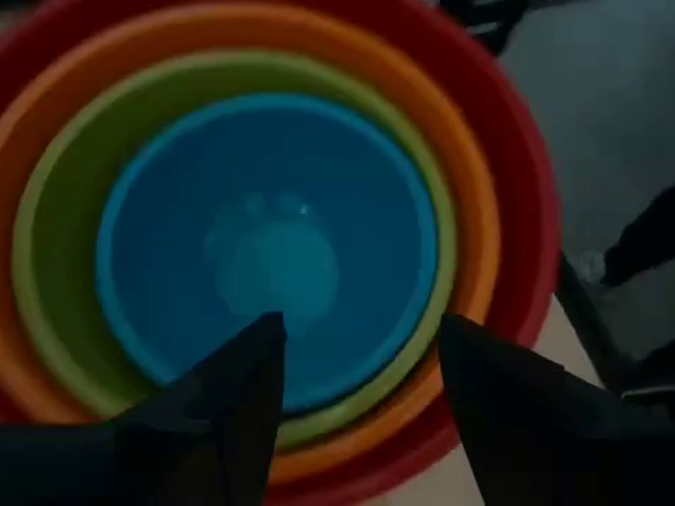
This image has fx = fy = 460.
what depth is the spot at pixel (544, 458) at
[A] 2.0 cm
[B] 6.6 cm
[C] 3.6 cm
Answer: B
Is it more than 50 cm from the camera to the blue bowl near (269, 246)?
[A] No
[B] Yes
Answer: A
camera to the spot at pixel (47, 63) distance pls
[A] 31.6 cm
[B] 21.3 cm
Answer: B
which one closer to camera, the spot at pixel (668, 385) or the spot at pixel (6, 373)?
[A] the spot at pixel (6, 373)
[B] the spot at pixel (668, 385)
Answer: A
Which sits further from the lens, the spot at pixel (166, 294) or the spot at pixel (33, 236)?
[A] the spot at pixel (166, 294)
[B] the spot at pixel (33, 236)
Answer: A
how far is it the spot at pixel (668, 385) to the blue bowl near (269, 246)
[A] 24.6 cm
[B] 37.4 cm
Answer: A
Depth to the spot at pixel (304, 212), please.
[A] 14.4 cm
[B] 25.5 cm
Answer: B
